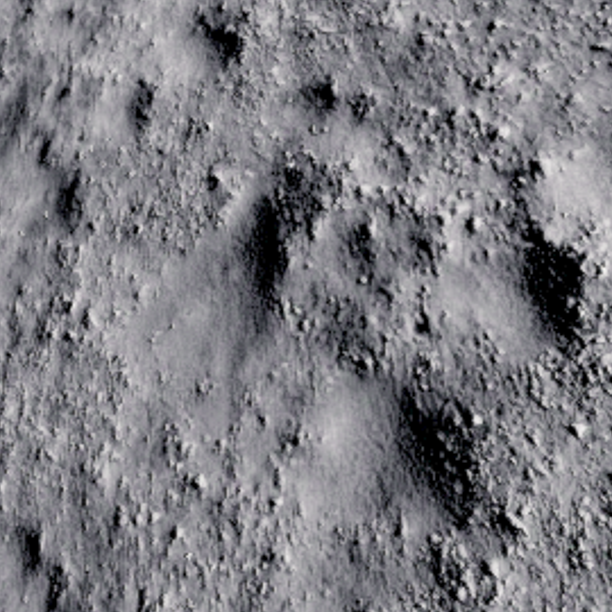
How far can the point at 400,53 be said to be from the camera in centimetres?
548

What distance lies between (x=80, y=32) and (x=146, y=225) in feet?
10.2

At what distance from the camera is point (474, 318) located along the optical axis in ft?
15.1

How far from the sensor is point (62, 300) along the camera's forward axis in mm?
6293

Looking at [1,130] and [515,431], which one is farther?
[1,130]

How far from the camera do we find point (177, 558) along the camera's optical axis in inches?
196

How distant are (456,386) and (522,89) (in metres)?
2.00

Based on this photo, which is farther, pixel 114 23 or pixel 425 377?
pixel 114 23

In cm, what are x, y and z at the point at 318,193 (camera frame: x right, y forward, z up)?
(7, 541, 85)

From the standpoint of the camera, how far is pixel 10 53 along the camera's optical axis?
8.24 m

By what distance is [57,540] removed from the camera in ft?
17.9

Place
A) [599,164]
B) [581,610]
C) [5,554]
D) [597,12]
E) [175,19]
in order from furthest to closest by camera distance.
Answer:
[175,19] → [5,554] → [597,12] → [599,164] → [581,610]

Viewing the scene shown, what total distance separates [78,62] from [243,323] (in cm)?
407

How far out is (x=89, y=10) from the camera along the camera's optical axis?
7.72 m

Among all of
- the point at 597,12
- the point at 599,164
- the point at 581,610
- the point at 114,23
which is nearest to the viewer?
the point at 581,610

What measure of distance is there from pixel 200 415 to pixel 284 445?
2.30 feet

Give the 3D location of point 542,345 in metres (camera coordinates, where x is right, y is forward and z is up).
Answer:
(1.26, 4.40, -0.17)

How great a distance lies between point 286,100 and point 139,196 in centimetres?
157

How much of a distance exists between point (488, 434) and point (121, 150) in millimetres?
4103

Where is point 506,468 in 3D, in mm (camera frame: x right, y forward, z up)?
(1007, 4296, -804)

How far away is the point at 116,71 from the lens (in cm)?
707

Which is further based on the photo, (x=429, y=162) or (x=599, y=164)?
(x=429, y=162)

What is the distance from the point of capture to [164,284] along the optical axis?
229 inches
